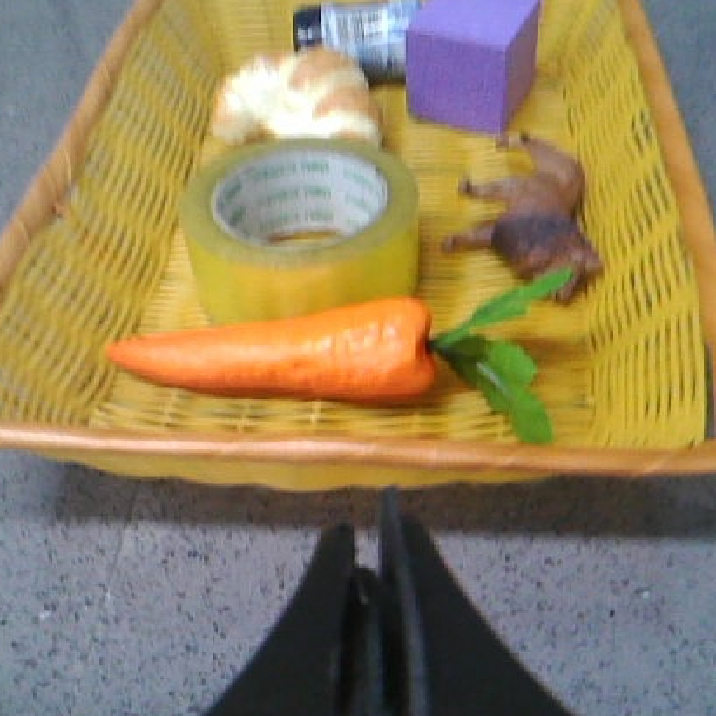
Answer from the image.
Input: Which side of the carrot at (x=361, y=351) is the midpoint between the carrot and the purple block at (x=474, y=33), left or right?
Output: right
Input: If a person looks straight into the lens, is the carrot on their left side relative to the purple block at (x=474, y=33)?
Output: no
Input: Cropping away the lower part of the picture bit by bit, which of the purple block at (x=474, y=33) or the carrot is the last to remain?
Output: the purple block
